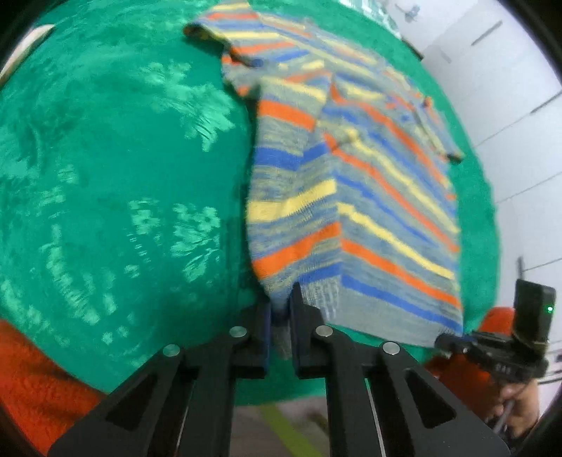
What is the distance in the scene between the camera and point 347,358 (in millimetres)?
60

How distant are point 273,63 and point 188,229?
0.618ft

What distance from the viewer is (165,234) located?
0.109 metres

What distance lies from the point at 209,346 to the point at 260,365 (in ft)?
0.063

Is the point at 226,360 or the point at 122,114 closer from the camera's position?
the point at 226,360

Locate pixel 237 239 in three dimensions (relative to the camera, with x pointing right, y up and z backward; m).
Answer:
(-0.023, -0.004, -0.123)

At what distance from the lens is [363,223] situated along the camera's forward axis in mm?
156

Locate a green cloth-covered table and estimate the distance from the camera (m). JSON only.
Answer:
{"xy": [105, 176], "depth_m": 0.100}

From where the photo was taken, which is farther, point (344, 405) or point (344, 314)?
point (344, 314)

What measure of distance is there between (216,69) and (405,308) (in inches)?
10.63

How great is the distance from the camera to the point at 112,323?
0.086 metres

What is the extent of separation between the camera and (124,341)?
8.6 cm

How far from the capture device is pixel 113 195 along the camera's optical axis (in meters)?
0.101

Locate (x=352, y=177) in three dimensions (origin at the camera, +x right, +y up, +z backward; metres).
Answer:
(0.061, 0.045, -0.164)

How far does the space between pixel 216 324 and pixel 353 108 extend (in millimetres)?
232

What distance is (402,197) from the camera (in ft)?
0.614

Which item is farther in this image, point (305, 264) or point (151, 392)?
point (305, 264)

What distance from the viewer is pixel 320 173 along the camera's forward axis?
0.477 feet

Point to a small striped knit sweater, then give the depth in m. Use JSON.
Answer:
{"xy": [369, 183], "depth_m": 0.170}
